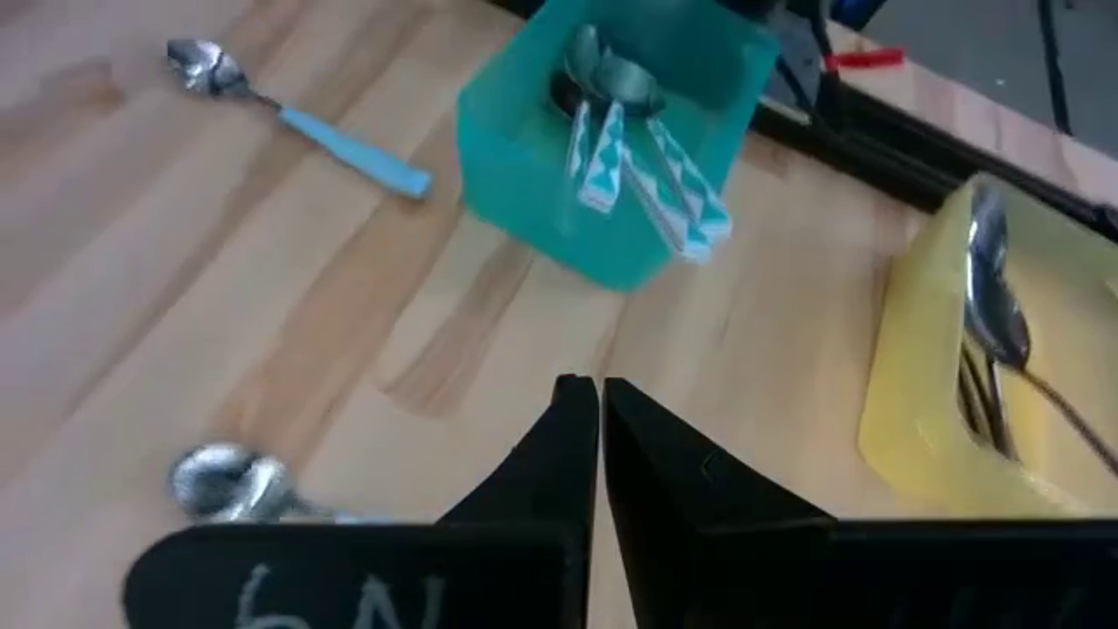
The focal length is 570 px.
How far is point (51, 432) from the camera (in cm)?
20.9
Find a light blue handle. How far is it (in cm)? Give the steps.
Pixel: (406, 180)
Edge pixels: (280, 118), (428, 189)
Span in the image = √((428 - 280)² + (189 - 118)²) = 164 px
Physical span ≈ 8.8 cm
Depth = focal length × physical span / span in the image = 570 × 8.8 / 164 = 30.6 cm
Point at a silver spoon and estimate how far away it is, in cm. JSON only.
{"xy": [231, 483], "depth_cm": 21.5}
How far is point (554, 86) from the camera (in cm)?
34.8
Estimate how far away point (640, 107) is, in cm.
34.2
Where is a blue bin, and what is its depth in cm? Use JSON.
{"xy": [704, 49], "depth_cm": 36.6}
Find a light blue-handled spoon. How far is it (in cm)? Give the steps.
Pixel: (212, 76)
Edge pixels: (167, 49), (431, 181)
Span in the image = √((431 - 167)² + (181 - 49)²) = 295 px
Physical span ≈ 15.5 cm
Depth = focal length × physical span / span in the image = 570 × 15.5 / 295 = 29.9 cm
